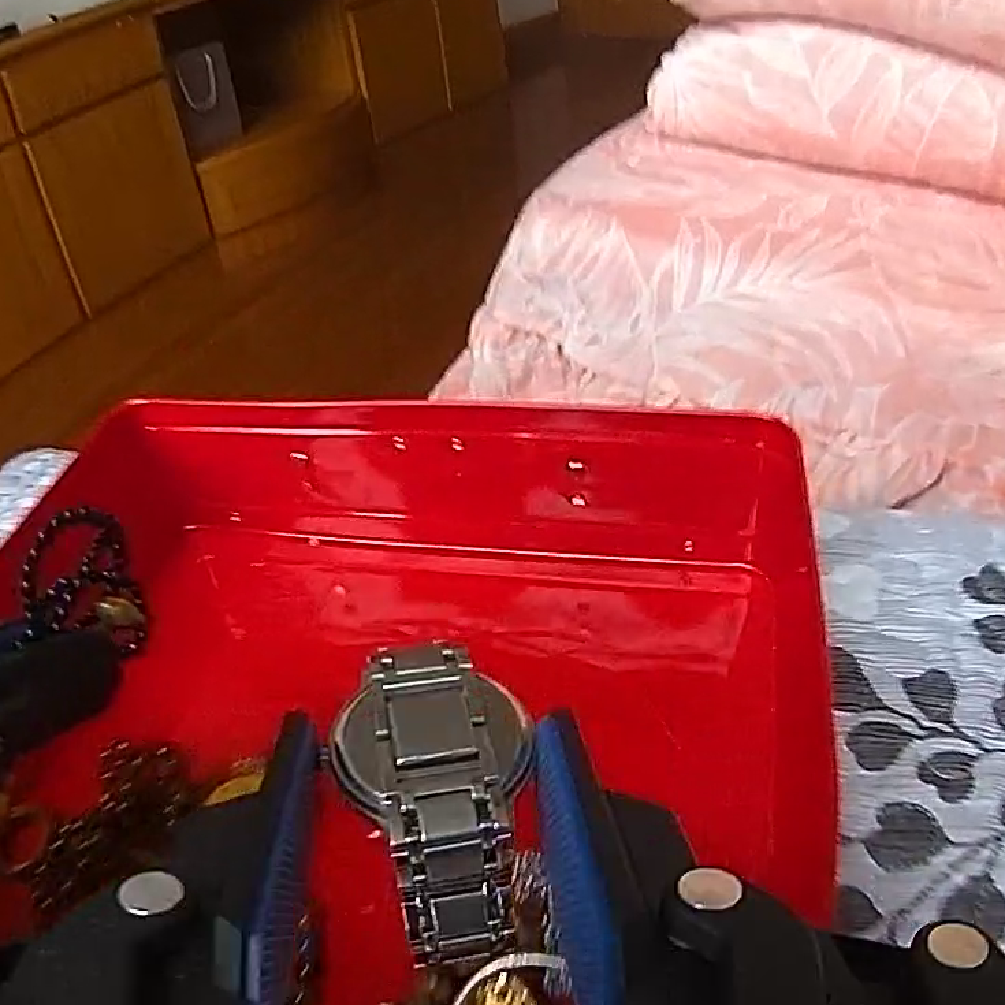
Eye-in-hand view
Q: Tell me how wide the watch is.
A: 22 millimetres
